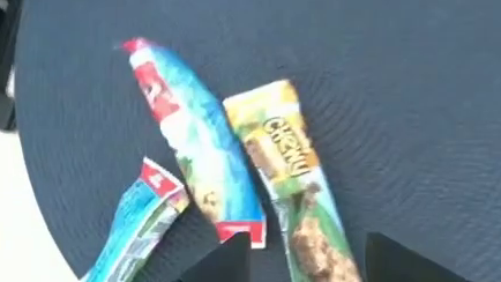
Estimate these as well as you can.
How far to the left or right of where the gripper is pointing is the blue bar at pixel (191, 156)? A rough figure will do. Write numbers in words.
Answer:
Left: fifty-six millimetres.
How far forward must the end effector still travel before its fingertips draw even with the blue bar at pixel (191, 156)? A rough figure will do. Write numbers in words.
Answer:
One hundred four millimetres.
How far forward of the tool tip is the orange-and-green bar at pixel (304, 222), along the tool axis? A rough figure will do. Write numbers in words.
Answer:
Seventy-seven millimetres.
